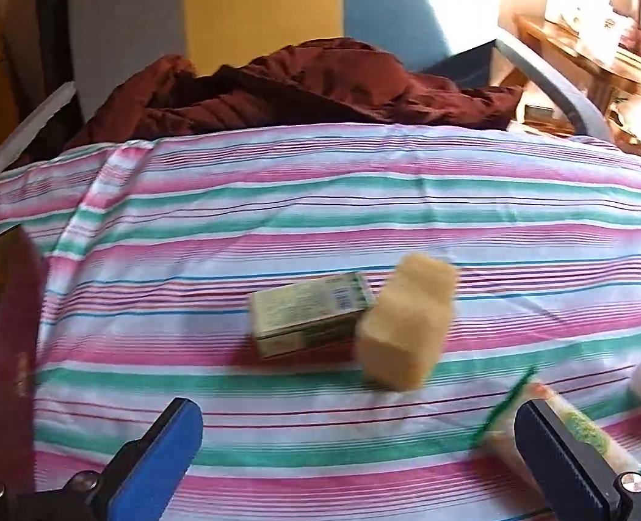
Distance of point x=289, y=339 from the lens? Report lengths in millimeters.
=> 213 mm
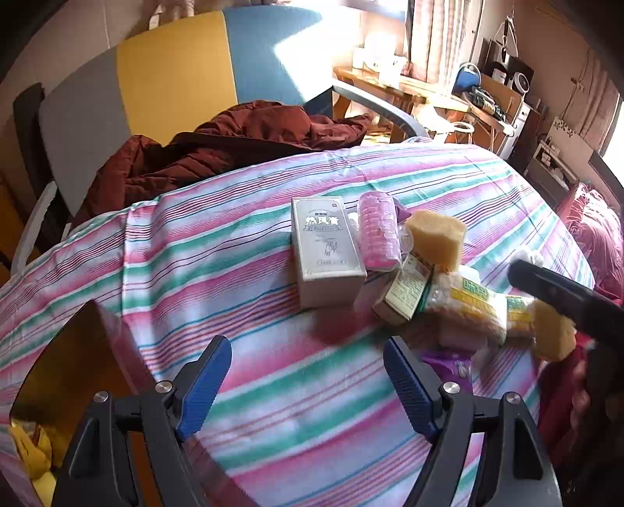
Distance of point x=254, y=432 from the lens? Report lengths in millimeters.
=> 155 mm
